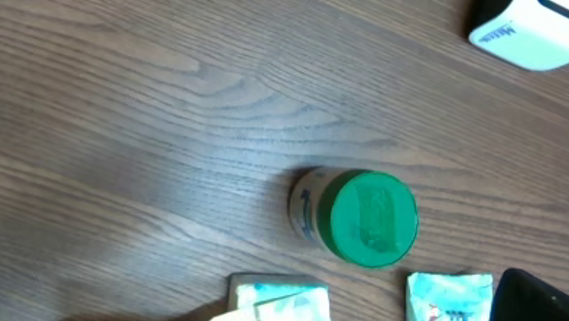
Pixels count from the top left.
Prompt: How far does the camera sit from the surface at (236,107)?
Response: Roughly 38.3 centimeters.

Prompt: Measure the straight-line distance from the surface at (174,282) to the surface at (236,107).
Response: Roughly 14.8 centimeters.

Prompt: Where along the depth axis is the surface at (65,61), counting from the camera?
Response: Roughly 33.9 centimeters.

